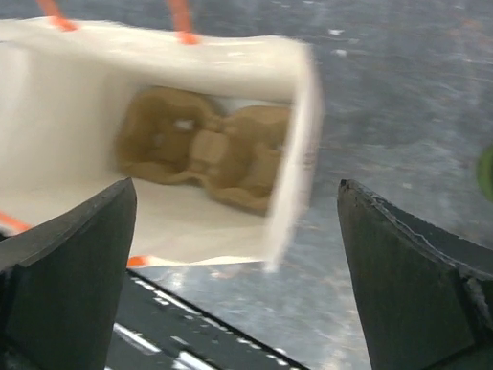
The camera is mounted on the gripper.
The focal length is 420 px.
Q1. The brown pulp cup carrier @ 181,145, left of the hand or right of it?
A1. left

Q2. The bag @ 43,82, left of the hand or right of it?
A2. left

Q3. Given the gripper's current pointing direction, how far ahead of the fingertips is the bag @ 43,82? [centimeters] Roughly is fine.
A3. 15 centimeters

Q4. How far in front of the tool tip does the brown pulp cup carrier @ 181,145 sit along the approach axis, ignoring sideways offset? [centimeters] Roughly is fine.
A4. 22 centimeters

